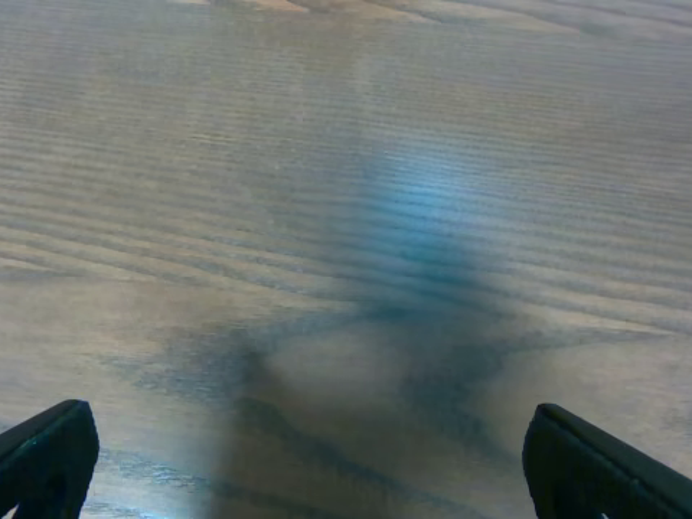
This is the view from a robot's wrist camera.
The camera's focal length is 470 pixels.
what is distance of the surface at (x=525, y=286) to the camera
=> Approximately 210mm.
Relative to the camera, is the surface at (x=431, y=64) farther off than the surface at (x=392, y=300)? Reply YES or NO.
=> YES.
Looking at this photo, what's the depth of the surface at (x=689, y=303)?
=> Approximately 212mm.
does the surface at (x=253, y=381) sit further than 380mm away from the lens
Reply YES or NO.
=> NO.
